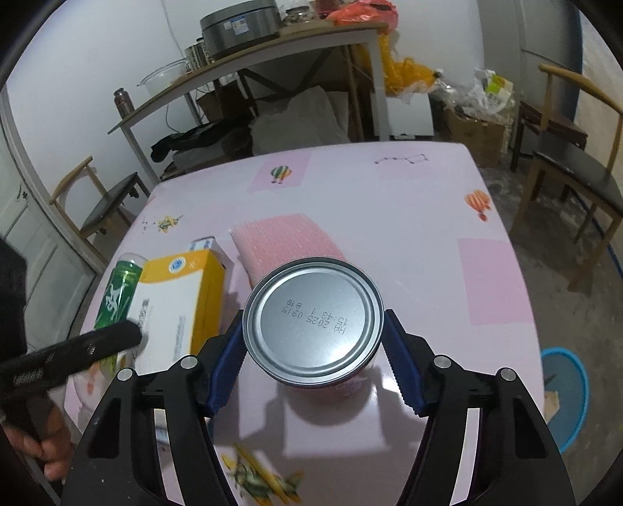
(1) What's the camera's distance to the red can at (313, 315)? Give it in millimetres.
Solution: 101
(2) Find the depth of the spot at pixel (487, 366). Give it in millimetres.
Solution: 137
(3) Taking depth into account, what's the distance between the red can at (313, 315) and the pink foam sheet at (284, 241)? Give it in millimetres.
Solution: 119
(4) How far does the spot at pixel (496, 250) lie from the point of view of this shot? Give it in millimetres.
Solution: 198
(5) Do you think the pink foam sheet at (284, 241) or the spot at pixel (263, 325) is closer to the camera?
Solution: spot at pixel (263, 325)
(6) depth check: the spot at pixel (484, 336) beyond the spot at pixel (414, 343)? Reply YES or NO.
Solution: YES
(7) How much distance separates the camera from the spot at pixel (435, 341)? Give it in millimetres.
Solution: 163
